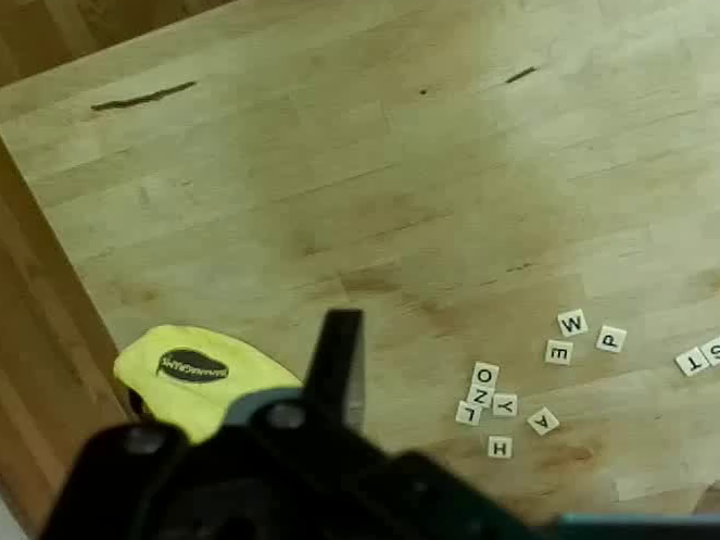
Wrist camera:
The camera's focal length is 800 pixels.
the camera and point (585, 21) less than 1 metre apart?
Yep

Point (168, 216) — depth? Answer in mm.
617 millimetres

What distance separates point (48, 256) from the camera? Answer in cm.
171.4 centimetres

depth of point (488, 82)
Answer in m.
0.527 metres

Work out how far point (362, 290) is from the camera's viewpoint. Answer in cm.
61.0 centimetres

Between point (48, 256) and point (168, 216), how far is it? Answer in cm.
120.6 centimetres

